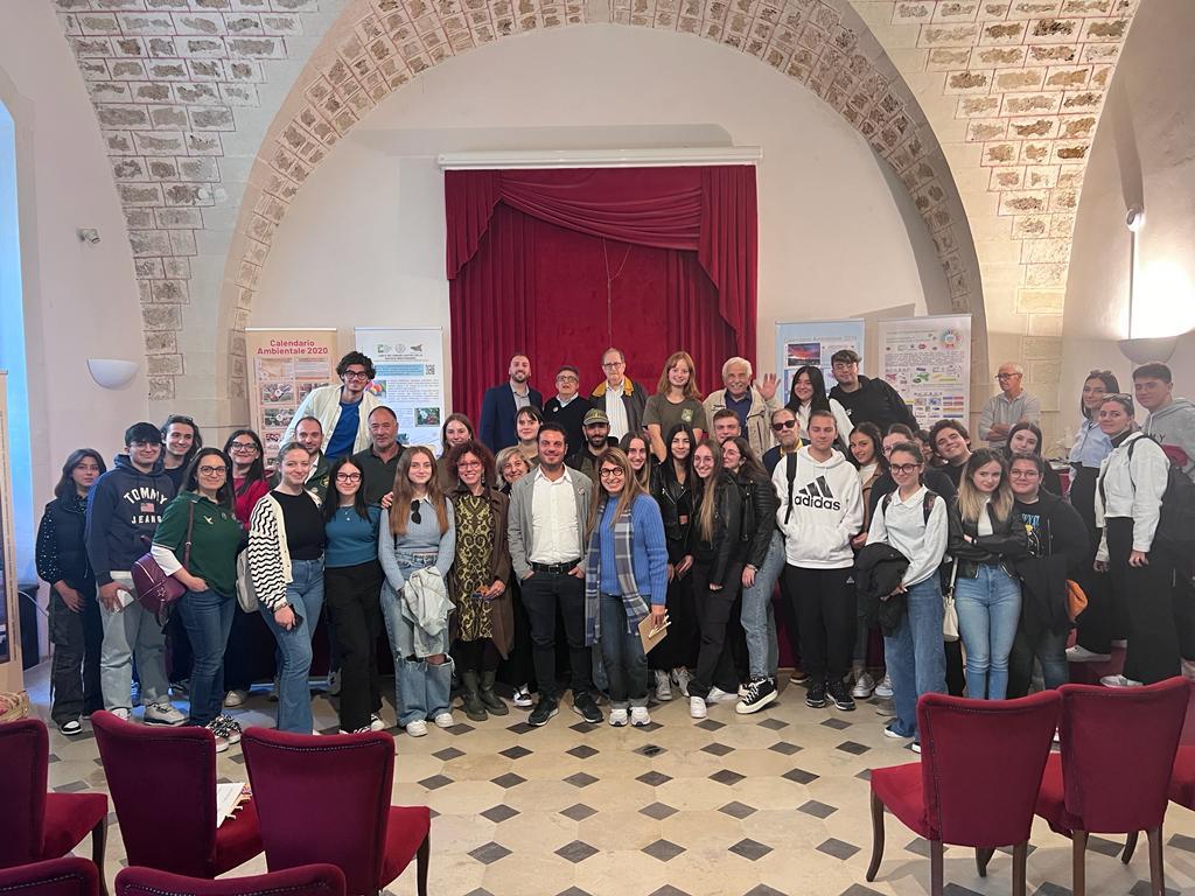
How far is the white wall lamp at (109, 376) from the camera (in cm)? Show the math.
Edge pixels: (87, 369), (138, 370)
True span ≈ 40.2 cm
Apparent span = √((138 − 87)² + (370 − 369)²) = 51 px
Focal length ≈ 920 px
Distance = focal length × true span ÷ apparent span = 920 × 40.2 ÷ 51 = 725.2 cm
